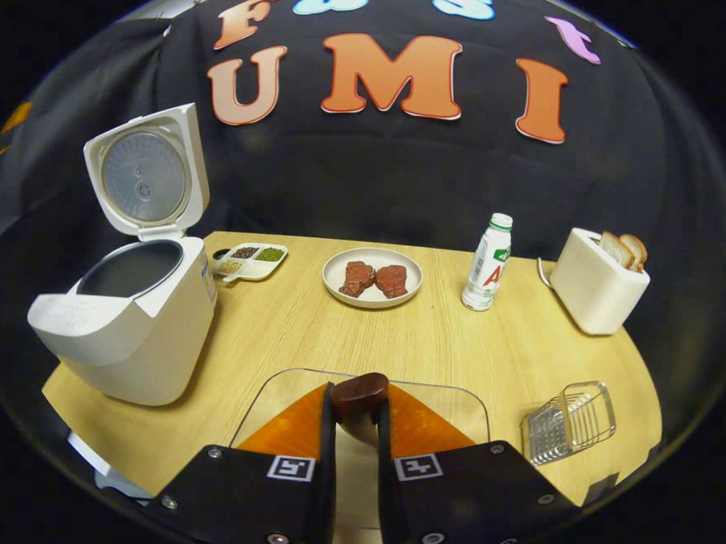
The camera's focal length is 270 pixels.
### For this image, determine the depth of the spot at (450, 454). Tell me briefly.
The depth of the spot at (450, 454) is 6.4 centimeters.

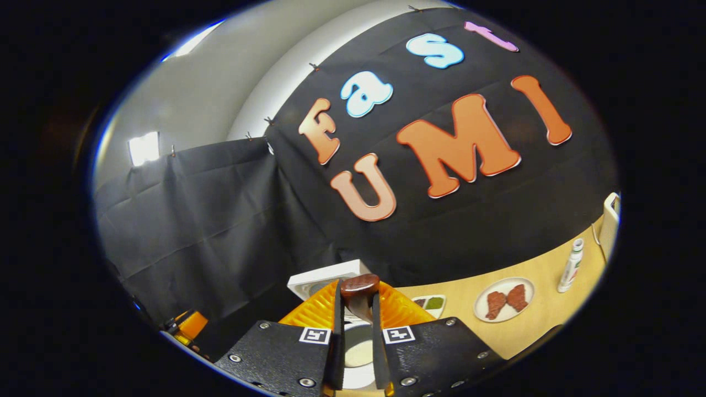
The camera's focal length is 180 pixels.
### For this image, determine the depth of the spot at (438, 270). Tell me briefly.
The depth of the spot at (438, 270) is 70.0 centimeters.

